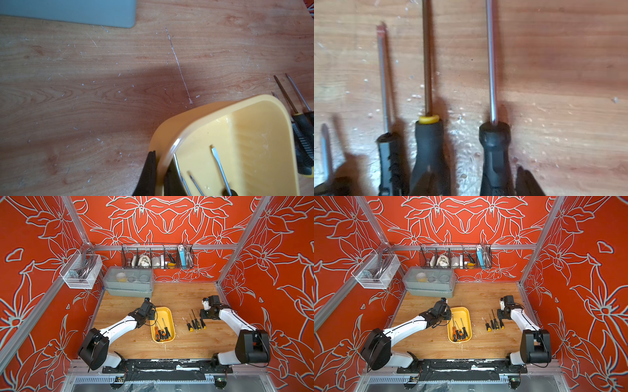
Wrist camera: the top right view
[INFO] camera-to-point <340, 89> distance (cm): 17
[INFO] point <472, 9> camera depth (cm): 15
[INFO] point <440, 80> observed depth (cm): 17
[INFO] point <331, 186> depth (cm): 17
